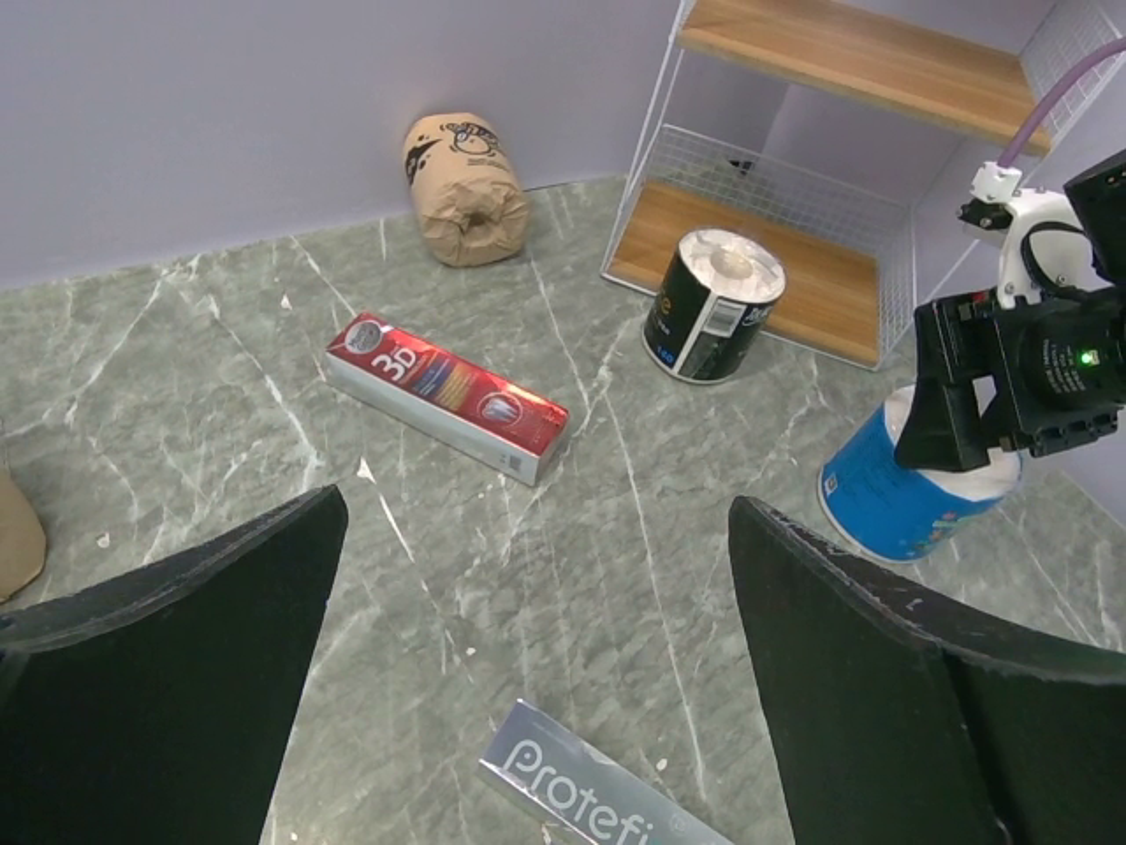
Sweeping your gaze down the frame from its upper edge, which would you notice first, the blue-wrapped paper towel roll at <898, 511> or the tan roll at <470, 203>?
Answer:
The tan roll
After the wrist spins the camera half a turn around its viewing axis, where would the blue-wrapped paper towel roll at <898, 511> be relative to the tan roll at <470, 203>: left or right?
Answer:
Left
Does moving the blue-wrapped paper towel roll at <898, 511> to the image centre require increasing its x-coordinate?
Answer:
No
